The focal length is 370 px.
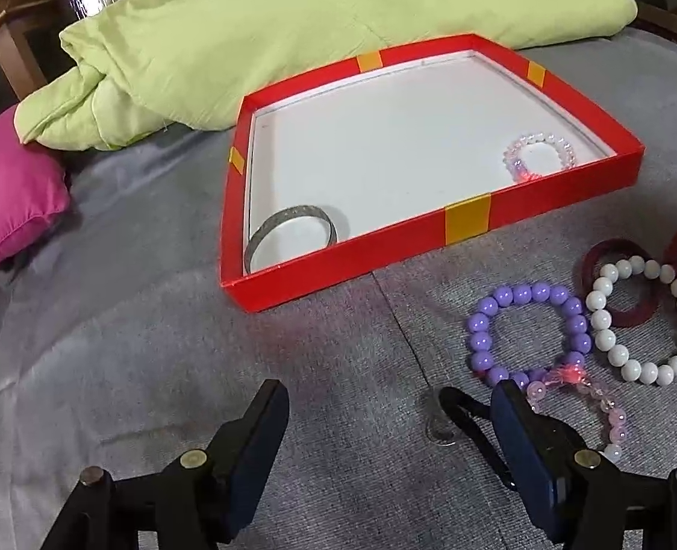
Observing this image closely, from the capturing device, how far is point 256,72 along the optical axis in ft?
1.16

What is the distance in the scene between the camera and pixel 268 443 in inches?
3.69

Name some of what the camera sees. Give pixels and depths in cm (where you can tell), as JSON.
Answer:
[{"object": "silver bangle", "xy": [291, 238]}, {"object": "grey cloth", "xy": [297, 479], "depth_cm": 14.3}, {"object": "clear pink bracelet", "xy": [538, 156]}, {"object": "maroon ring", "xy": [621, 292]}]

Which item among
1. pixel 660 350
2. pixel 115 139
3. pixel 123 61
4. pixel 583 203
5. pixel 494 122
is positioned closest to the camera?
pixel 660 350

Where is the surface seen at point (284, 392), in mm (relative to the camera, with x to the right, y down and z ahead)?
(-18, 38, 115)

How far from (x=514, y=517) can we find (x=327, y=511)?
76mm

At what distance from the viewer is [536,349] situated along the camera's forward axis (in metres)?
0.14

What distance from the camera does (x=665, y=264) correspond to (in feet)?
0.46

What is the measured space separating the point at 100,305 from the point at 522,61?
1.404ft

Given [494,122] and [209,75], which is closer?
[494,122]

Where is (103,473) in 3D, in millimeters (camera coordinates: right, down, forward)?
(-60, 47, 68)

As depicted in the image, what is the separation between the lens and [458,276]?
182 millimetres

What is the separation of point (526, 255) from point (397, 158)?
0.12m

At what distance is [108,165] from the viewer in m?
0.41

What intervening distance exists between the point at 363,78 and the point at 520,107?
17.7 cm

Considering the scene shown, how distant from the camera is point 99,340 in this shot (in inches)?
9.52

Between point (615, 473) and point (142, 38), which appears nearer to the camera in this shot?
point (615, 473)

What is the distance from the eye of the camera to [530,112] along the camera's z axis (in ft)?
0.82
